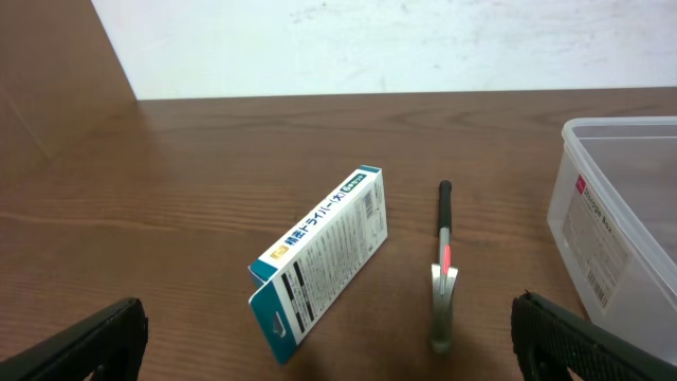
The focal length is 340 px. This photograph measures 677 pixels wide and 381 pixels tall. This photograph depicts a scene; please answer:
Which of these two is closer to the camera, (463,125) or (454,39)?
(463,125)

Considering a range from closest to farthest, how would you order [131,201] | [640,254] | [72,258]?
[640,254]
[72,258]
[131,201]

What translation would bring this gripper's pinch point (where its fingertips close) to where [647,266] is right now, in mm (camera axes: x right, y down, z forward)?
(156, 4, 76)

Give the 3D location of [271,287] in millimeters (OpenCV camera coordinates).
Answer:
(-42, 58, 208)

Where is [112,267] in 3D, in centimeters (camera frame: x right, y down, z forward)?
(-22.3, 7.4, 33.2)

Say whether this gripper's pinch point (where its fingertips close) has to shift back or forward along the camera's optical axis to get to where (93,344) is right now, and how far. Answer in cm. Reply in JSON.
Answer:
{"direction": "back", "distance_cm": 2.6}

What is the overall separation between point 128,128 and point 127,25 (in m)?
0.185

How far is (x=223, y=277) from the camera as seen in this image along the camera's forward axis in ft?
1.018

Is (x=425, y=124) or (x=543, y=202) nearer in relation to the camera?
(x=543, y=202)

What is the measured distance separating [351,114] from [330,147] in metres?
0.099

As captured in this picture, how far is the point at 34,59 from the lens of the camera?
0.498 metres

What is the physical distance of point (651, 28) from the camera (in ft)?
1.581

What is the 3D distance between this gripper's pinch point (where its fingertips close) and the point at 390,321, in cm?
18.3

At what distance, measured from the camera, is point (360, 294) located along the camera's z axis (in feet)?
0.927

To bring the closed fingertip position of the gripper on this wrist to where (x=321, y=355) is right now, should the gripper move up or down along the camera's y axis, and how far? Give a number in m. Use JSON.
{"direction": "down", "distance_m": 0.084}

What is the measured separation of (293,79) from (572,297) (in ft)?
1.721

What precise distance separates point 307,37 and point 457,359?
1.691ft

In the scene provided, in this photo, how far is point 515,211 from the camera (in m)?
0.343

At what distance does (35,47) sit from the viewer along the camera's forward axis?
499 mm

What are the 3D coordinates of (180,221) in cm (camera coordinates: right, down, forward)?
(-17.7, 3.4, 37.7)

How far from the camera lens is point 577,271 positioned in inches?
10.34

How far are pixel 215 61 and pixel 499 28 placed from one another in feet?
1.570

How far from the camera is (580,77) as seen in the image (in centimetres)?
53.6

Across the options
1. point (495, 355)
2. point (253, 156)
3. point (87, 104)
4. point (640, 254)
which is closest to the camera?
point (640, 254)

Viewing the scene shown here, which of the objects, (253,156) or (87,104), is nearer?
(253,156)

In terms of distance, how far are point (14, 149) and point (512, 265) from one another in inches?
25.32

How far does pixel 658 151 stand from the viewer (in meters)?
0.268
